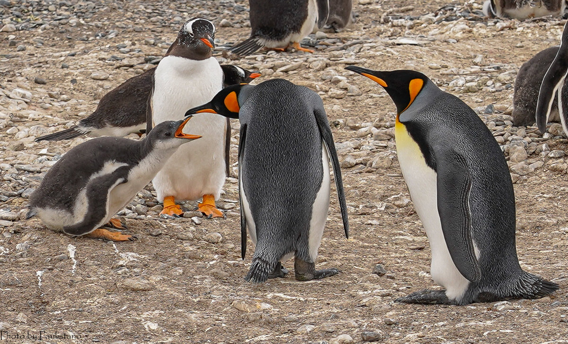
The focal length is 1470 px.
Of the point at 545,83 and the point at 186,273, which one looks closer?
the point at 186,273

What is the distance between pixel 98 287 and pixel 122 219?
2074 millimetres

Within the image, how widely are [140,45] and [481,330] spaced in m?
13.8

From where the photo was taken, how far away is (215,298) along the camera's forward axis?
6.85 m

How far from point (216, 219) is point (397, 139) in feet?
10.3

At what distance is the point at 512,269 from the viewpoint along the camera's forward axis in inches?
246

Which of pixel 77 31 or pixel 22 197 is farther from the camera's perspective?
pixel 77 31

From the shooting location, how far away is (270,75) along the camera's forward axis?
15852 mm

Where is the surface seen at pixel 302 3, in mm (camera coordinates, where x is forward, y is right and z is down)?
(17797, 226, -2039)

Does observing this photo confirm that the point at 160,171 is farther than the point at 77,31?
No

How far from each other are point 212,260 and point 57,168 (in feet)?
3.30

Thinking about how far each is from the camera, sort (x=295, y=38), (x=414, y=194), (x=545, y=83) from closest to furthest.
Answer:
1. (x=414, y=194)
2. (x=545, y=83)
3. (x=295, y=38)

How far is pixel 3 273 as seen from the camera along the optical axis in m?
7.33

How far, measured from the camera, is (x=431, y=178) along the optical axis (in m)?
6.38

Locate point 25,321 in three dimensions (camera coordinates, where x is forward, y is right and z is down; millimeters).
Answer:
(6254, -1097, 636)

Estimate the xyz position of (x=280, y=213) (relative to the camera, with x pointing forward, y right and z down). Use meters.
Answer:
(7.13, -0.02, 0.20)

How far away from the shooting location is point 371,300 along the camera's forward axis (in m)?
6.59

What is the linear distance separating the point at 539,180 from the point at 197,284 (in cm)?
397

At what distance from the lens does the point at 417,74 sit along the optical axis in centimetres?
681

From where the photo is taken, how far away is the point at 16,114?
1372 centimetres

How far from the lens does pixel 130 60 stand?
675 inches

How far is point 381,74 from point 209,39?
283 cm

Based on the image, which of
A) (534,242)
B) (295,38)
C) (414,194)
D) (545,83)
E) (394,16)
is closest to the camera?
(414,194)
